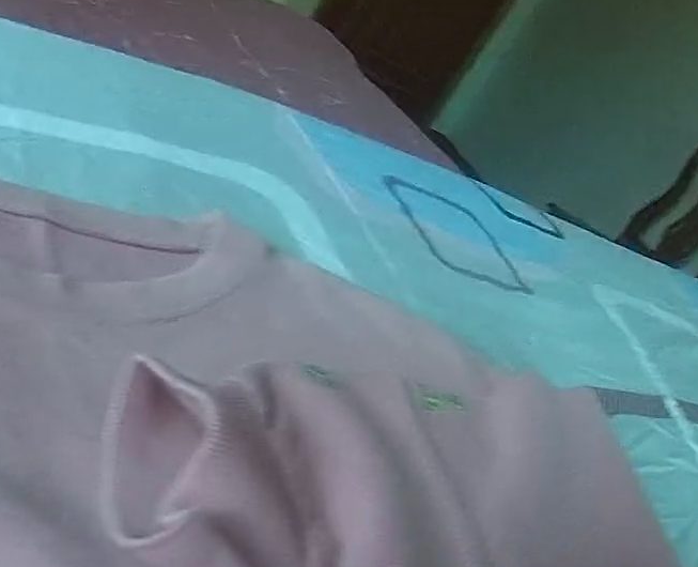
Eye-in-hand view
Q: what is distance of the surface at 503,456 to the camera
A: About 0.371m.
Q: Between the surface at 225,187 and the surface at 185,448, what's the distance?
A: About 0.218m.
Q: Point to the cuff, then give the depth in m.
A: 148,460, 0.236m
